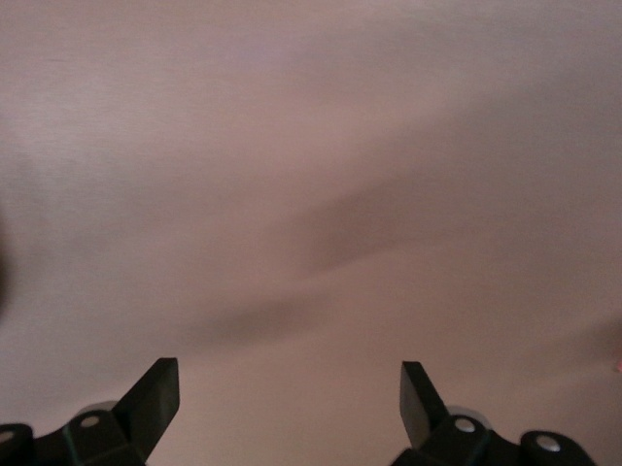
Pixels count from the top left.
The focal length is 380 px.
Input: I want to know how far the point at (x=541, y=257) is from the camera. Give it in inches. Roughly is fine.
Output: 9
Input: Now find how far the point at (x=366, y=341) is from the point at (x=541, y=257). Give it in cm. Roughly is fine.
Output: 13
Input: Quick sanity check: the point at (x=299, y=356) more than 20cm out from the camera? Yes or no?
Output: Yes.
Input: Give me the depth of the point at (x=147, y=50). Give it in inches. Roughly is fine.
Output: 7
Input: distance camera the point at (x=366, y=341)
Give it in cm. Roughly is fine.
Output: 26
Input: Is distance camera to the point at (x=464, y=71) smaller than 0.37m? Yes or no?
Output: Yes.
